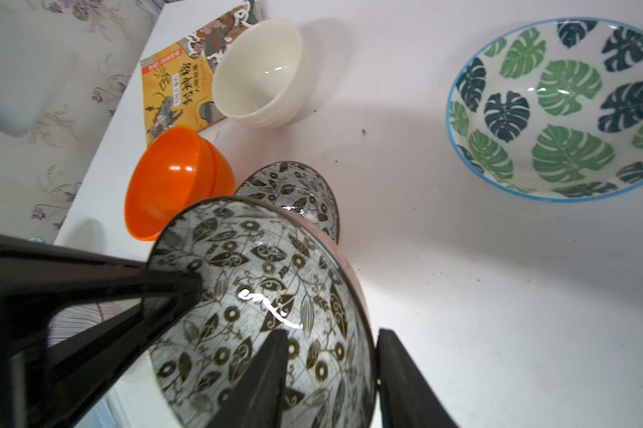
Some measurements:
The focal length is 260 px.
Operator: need to line the fingers up with the orange bowl at (x=182, y=173), which way, left or right? Tell me briefly.
Robot: Left, no doubt.
Operator: Could you tell me how far to the left or right the green leaf bowl at (x=571, y=99) is from the fingers in metres? Roughly is fine. Tell me briefly.
Robot: Looks like 0.18 meters to the right.
Operator: How far must I push the gripper forward so the fingertips line up with the orange bowl at (x=182, y=173) in metres? Roughly is fine. Tell me briefly.
Robot: 0.22 meters along the approach axis.
Operator: If we only count the gripper's forward direction, how far is the green leaf bowl at (x=571, y=99) from the fingertips in metres? Roughly is fine. Tell me briefly.
Robot: Estimated 0.14 meters.
